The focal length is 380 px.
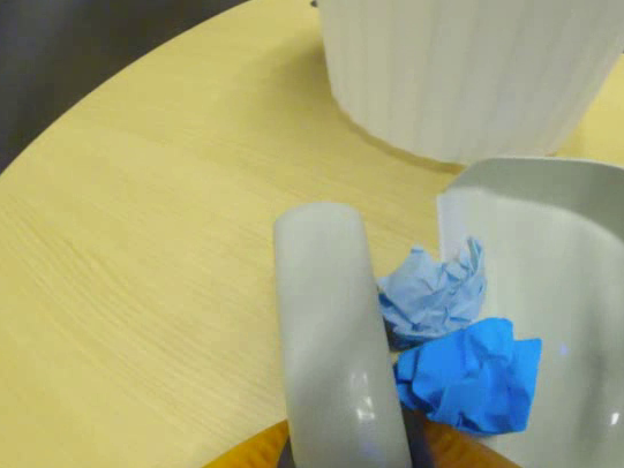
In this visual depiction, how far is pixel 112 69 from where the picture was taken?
1.158 feet

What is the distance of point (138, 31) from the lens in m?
0.347

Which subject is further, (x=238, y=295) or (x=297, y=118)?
(x=297, y=118)

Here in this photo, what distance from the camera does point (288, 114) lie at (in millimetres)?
281

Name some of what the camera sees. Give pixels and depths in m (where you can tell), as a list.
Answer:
- light blue wad (433, 293)
- dark blue wad (471, 376)
- broom (331, 341): 0.114 m

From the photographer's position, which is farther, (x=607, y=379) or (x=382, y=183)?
(x=382, y=183)

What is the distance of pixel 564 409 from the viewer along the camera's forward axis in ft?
0.428

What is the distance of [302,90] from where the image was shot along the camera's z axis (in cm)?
29.9

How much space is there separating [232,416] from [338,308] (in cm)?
9.1

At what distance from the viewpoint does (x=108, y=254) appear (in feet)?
0.723

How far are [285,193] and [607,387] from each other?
0.759ft

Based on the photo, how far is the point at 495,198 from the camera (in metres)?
0.203

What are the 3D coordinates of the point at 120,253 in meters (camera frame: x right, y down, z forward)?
(-0.126, 0.012, 0.220)

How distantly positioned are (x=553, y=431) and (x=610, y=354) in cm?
6.0

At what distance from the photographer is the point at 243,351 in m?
0.174

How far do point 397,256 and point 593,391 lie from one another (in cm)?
13.9

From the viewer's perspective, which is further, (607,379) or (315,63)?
(315,63)

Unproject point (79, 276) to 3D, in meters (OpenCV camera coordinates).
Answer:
(-0.159, 0.029, 0.213)
